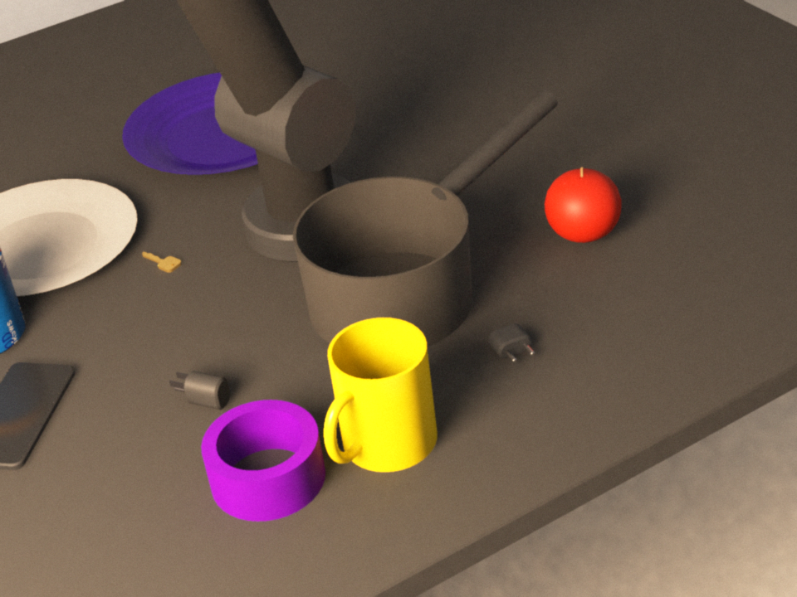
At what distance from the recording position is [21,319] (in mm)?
1485

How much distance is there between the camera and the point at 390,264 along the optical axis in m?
1.521

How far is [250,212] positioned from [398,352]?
33.5 centimetres

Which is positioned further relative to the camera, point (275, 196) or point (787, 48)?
point (787, 48)

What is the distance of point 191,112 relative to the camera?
180.9cm

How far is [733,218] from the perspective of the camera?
1529mm

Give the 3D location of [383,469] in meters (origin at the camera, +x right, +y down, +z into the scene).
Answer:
(-0.013, 0.150, 1.286)

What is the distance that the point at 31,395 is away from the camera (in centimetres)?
140.7

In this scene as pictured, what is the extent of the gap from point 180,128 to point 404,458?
2.191ft

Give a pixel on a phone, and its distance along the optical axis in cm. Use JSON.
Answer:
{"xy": [28, 407], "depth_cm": 139.3}

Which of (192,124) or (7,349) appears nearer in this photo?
(7,349)

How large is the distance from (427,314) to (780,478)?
36.62 inches

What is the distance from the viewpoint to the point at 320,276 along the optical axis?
54.21 inches

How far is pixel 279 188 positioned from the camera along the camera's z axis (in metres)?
1.522

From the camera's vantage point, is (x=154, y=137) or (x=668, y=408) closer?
(x=668, y=408)

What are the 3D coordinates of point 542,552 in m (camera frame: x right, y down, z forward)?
(0.201, 0.356, 2.057)

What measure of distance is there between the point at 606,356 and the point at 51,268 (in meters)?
0.607

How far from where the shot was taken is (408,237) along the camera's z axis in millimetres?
1522
